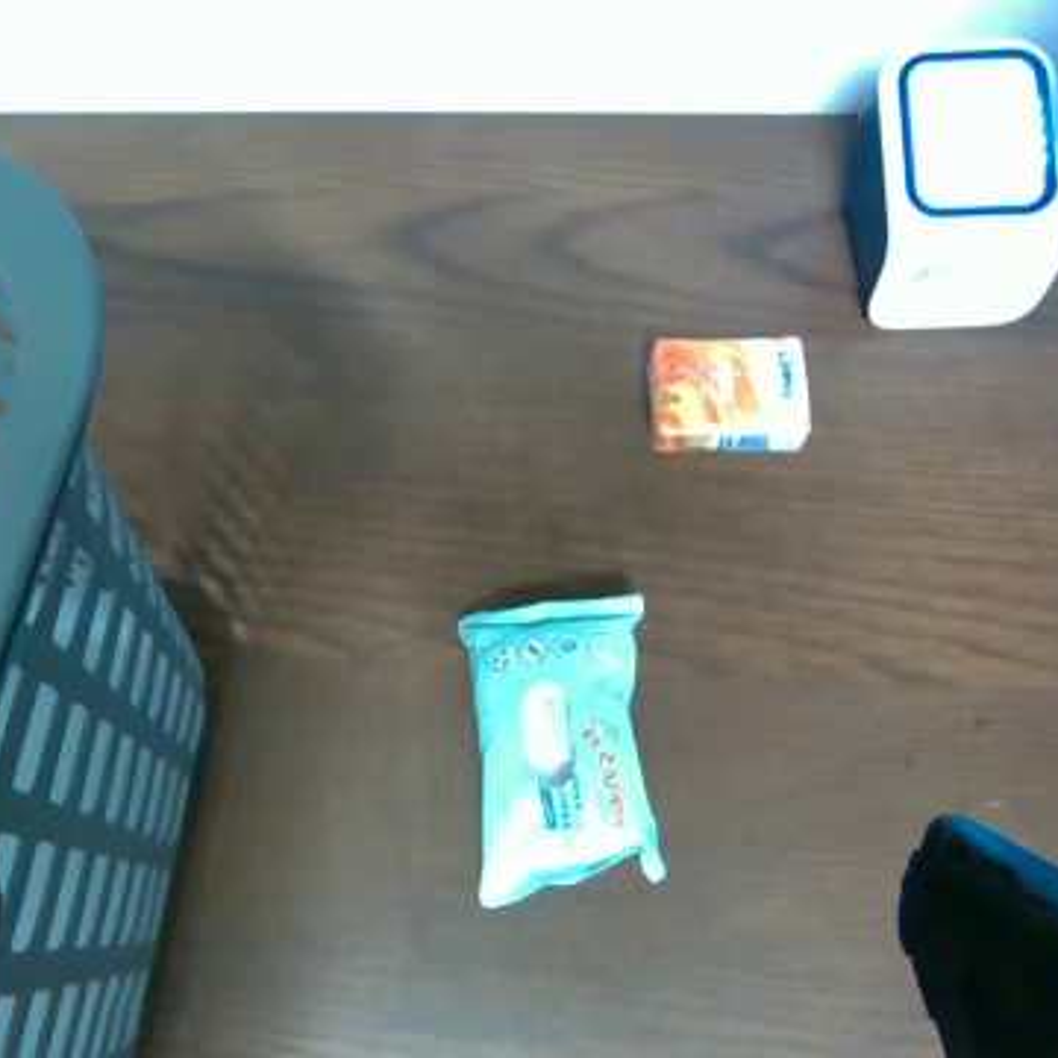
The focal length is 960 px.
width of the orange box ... 7.6 centimeters
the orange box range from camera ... 47.6 centimeters
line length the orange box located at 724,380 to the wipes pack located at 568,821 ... 23.0 centimeters
